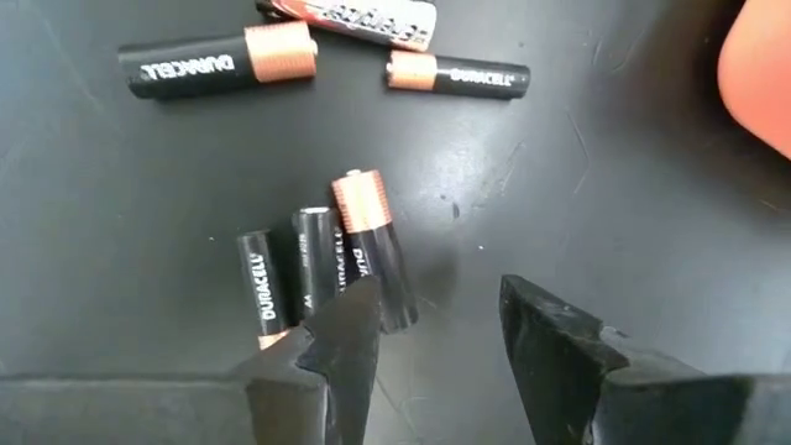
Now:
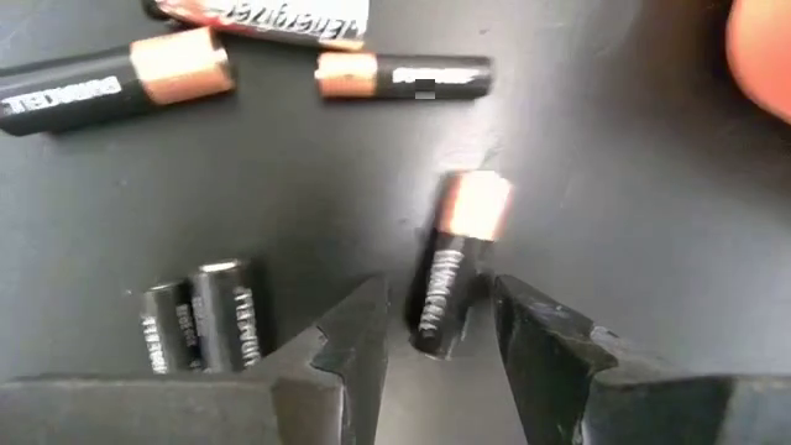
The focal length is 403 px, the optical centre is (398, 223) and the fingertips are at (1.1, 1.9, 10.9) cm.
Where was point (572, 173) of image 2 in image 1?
[584, 170]
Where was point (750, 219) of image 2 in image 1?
[723, 217]
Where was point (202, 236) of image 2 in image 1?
[283, 194]
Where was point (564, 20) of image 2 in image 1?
[588, 41]
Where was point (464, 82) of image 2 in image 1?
[508, 85]
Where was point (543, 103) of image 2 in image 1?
[564, 108]
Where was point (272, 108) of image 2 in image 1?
[345, 92]
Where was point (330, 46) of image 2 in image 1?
[402, 46]
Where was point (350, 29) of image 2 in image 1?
[421, 33]
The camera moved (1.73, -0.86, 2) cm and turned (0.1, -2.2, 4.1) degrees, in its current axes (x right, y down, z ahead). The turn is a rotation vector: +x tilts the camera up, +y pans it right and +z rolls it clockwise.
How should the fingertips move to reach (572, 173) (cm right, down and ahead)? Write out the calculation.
Same point in image 1: (584, 170)
Lens distortion: small
Corrected for the turn = (584, 170) rotated by (-0.1, 2.2, -4.1) degrees = (599, 156)
Parallax in x = 599 - 572 = 27 px
Pixels from centre = 599 - 398 = 201 px
Depth = (focal length * move right - pixels from centre * move ahead) / parallax = (403 * 1.73 - 201 * 2) / 27 = (697.19 - 402) / 27 = 295.19 / 27 = 10.9 cm
Right of the camera = (x - centre x) * depth / focal length = (572 - 398) * 10.9 / 403 = 4.7 cm
Down from the camera = (y - centre y) * depth / focal length = (173 - 223) * 10.9 / 403 = -1.4 cm
Offset = (right, down, depth) - fingertips = (4.7, -1.4, 10.9) - (1.1, 1.9, 10.9) = (3.6, -3.3, 0.0) cm
Between the fingers? no
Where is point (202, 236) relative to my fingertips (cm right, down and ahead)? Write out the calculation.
Same point in image 1: (283, 194)
Lens distortion: small
Corrected for the turn = (283, 194) rotated by (-0.1, 2.2, -4.1) degrees = (298, 203)
Parallax in x = 298 - 202 = 96 px
Pixels from centre = 298 - 398 = -100 px
Depth = (focal length * move right - pixels from centre * move ahead) / parallax = (403 * 1.73 - (-100) * 2) / 96 = (697.19 - (-200)) / 96 = 897.19 / 96 = 9.3 cm
Right of the camera = (x - centre x) * depth / focal length = (202 - 398) * 9.3 / 403 = -4.5 cm
Down from the camera = (y - centre y) * depth / focal length = (236 - 223) * 9.3 / 403 = 0.3 cm
Offset = (right, down, depth) - fingertips = (-4.5, 0.3, 9.3) - (1.1, 1.9, 10.9) = (-5.6, -1.6, -1.6) cm
Between the fingers? no
